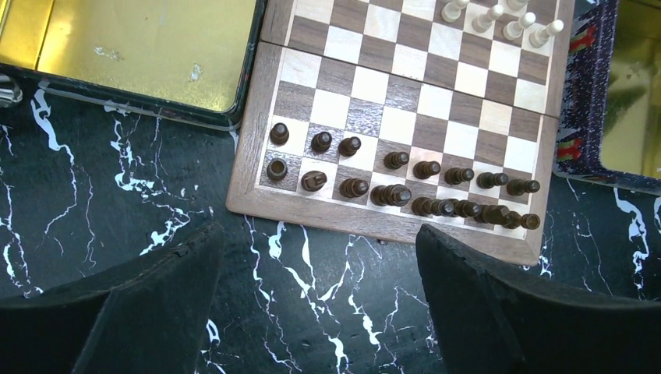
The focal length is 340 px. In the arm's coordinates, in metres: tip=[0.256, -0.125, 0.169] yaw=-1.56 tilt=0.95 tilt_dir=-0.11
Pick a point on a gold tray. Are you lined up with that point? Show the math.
Gold tray: at (157, 48)
Going straight down, the gripper lands at: (294, 221)
Offset right in the image: about -0.118 m
Offset up in the image: about 0.147 m
Image right, in the arm's axes = (cos(yaw), sin(yaw)) = (cos(-1.56), sin(-1.56)) = (0.011, -1.000)
Image up, in the arm's axes = (-sin(yaw), cos(yaw)) = (1.000, 0.011)
Move = offset right * image right + offset up * image up = -0.118 * (0.011, -1.000) + 0.147 * (1.000, 0.011) = (0.146, 0.120) m
Goal = tip + move = (0.256, -0.125) + (0.146, 0.120) = (0.402, -0.005) m
Distance to move = sqrt(0.146^2 + 0.120^2) = 0.189 m
Lined up (within 0.02 m)? 0.189 >= 0.02, so no
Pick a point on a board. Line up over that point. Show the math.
Board: at (460, 128)
Going straight down, the gripper lands at: (294, 221)
Offset right in the image: about 0.148 m
Offset up in the image: about 0.084 m
Image right, in the arm's axes = (cos(yaw), sin(yaw)) = (cos(-1.56), sin(-1.56)) = (0.011, -1.000)
Image up, in the arm's axes = (-sin(yaw), cos(yaw)) = (1.000, 0.011)
Move = offset right * image right + offset up * image up = 0.148 * (0.011, -1.000) + 0.084 * (1.000, 0.011) = (0.086, -0.147) m
Goal = tip + move = (0.256, -0.125) + (0.086, -0.147) = (0.342, -0.272) m
Distance to move = sqrt(0.086^2 + (-0.147)^2) = 0.170 m
Lined up before the move (within 0.02 m)? 0.170 >= 0.02, so no
